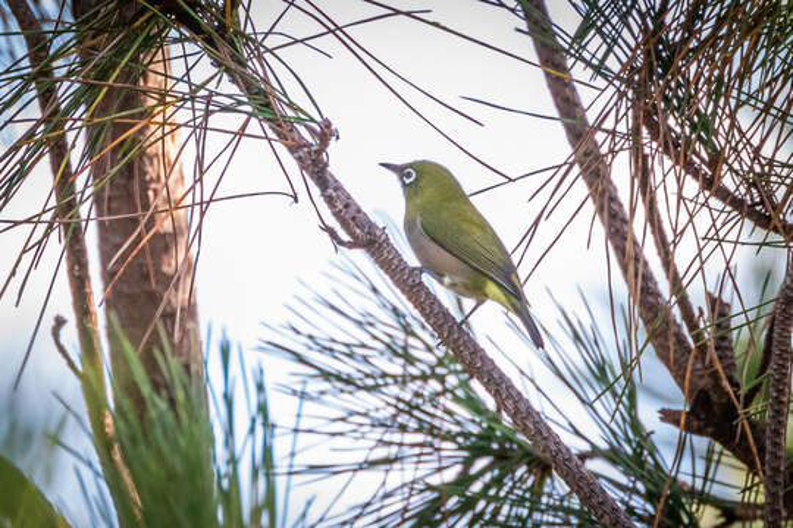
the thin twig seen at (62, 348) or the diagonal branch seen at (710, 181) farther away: the diagonal branch
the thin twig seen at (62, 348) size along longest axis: 28 millimetres
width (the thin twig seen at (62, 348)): 4 millimetres
